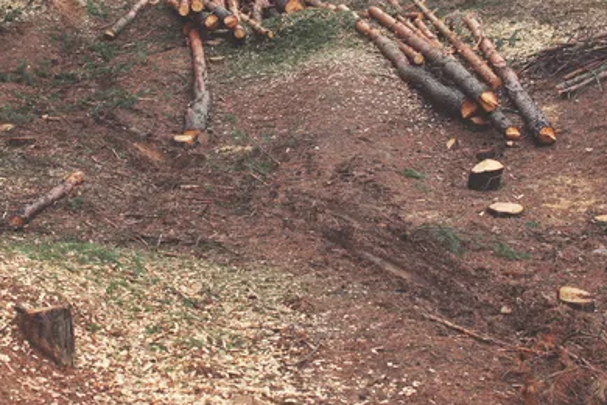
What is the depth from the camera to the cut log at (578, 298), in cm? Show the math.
Opposite edges: (556, 295), (596, 301)
Physical size across the view ≈ 32.7 cm
Size in pixels = √((596 - 556)² + (301 - 295)²) = 40 px
Focal length ≈ 720 px
Depth = focal length · physical size / size in pixels = 720 · 32.7 / 40 = 588.6 cm
